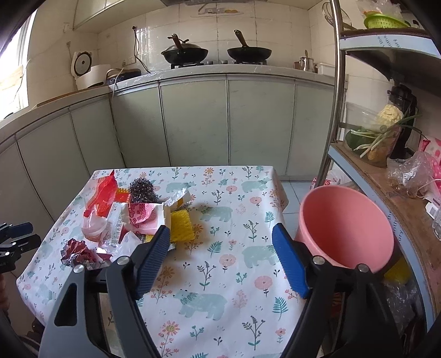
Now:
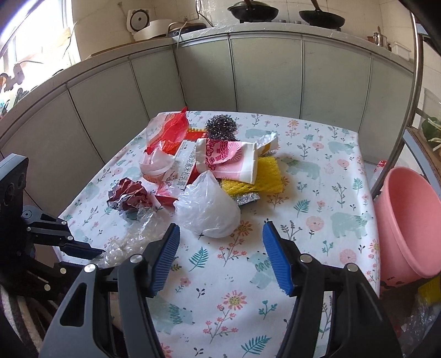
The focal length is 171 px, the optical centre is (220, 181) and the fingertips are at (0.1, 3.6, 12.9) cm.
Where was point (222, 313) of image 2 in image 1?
[163, 339]
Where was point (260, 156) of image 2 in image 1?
[175, 210]
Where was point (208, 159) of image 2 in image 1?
[132, 219]
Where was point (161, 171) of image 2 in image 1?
[98, 232]
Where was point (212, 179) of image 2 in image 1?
[134, 238]
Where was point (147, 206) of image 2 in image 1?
[92, 262]
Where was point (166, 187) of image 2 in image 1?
[104, 245]
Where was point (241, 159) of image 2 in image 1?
[155, 217]
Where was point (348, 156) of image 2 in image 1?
[261, 192]
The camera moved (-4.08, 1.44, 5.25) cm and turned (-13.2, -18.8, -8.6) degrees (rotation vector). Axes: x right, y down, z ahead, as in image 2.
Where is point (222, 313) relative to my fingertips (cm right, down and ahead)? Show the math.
Match in image 1: (163, 339)
Lens distortion: too large to triangulate
Depth ≈ 12.2 cm
Right of the camera ≈ 0.1 cm
Down from the camera ≈ 12.2 cm
Offset = (right, down, depth) - fingertips = (0.1, 12.2, 12.2) - (0.1, 3.6, 12.9) = (0.0, 8.6, -0.7) cm
Would closing now pinch that exact spot? no
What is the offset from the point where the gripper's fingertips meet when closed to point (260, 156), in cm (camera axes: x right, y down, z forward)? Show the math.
Match in image 1: (175, 210)
Lens distortion: too large to triangulate
Depth ≈ 25.7 cm
Right of the camera ≈ 6.2 cm
Down from the camera ≈ -3.9 cm
Offset = (right, down, depth) - fingertips = (6.2, -3.9, 25.7) - (0.1, 3.6, 12.9) = (6.1, -7.5, 12.8) cm
Would closing now pinch that exact spot? no
